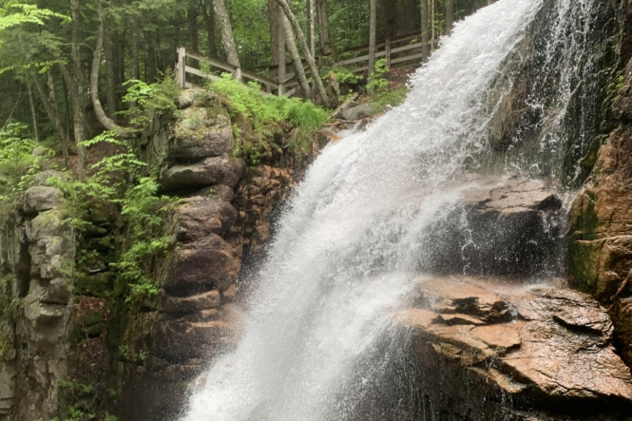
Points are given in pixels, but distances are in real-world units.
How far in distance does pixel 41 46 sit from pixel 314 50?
26.8 ft

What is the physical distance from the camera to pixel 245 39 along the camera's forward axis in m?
21.8

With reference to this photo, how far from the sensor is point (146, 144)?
10.3 metres

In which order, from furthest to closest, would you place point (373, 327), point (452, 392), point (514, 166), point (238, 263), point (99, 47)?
point (99, 47) > point (238, 263) > point (514, 166) > point (373, 327) > point (452, 392)

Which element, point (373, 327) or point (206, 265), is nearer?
point (373, 327)

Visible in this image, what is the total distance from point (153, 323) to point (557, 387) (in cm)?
654

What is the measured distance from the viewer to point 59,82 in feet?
56.8

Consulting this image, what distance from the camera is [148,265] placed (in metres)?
8.69

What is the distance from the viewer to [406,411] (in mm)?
5260

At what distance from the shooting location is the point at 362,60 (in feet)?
53.0

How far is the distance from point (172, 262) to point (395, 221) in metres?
4.09

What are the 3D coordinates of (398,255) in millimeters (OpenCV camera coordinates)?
(1290, 698, 6893)

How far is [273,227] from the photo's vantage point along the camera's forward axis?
398 inches

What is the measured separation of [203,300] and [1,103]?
15.7 metres

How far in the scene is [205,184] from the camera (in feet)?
29.2

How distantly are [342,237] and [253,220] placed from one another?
2561 mm

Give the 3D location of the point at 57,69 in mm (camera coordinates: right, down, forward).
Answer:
(-9725, -5289, 16444)

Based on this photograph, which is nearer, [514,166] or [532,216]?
[532,216]

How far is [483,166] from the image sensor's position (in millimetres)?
7924

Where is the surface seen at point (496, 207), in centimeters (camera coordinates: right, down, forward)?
(256, -4, 627)

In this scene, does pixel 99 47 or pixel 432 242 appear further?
pixel 99 47

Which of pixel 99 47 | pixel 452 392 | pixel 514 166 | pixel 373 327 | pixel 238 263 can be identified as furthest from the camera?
pixel 99 47

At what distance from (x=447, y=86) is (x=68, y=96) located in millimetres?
14386
